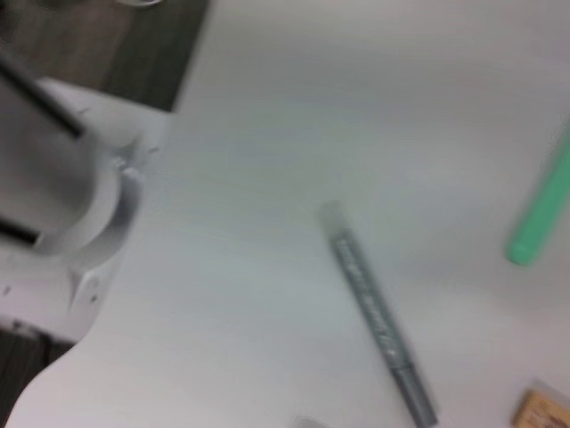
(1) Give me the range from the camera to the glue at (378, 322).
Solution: 11.6 inches
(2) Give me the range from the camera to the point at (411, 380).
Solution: 11.3 inches
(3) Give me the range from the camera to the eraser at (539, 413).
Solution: 11.2 inches
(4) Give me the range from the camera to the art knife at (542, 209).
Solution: 12.3 inches
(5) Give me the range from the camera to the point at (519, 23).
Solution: 13.7 inches
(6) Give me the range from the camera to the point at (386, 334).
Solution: 11.6 inches
